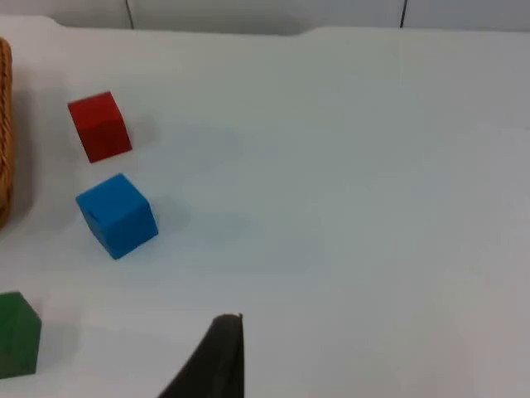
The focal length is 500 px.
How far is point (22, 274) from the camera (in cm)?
47.5
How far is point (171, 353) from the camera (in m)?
0.420
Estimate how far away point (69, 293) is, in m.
0.460
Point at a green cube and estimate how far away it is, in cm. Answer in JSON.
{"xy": [21, 323], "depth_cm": 40.1}
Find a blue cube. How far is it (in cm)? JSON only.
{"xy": [117, 211], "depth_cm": 45.4}
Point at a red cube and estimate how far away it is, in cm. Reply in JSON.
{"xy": [98, 120], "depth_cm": 53.6}
